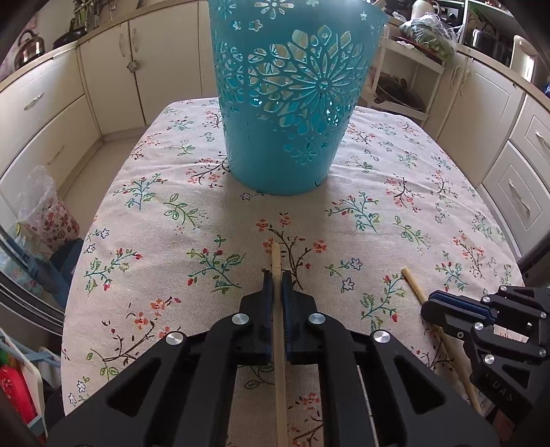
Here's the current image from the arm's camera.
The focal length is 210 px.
The point at <208, 263> has a depth from the camera of 135 mm.
The point at <307, 279> has a depth from the camera of 135 mm.
The point at <269, 89> has a depth from the camera of 103 mm.
